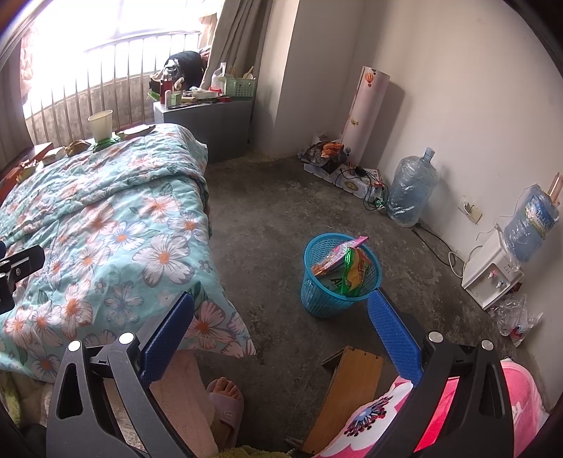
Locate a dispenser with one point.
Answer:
(493,275)

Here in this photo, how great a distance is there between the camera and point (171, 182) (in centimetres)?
32.7

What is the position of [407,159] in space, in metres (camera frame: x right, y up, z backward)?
(0.759, 0.430, -1.064)

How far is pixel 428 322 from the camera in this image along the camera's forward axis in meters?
0.74

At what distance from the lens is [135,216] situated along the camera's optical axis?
0.26m

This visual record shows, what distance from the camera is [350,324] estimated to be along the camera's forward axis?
0.71m

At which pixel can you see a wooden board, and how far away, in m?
(345, 391), 0.389 m

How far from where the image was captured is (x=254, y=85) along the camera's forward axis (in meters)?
1.24

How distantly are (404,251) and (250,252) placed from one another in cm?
81.4

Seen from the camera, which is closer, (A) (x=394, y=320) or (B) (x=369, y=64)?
(A) (x=394, y=320)

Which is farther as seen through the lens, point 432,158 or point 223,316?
point 432,158

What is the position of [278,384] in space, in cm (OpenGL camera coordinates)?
(-0.2, -45.7, -54.1)

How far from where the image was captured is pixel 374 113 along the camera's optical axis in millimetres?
1142

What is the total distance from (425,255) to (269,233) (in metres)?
0.90

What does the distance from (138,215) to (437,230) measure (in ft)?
5.18

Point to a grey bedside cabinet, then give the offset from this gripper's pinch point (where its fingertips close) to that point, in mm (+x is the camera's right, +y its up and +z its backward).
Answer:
(218, 123), offset (-364, 689, -1020)

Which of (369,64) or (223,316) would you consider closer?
(223,316)

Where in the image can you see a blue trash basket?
[340, 278]

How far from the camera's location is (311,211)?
1.13 meters

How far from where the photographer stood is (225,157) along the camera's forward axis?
1.36 meters

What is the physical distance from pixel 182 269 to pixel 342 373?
1.446 feet
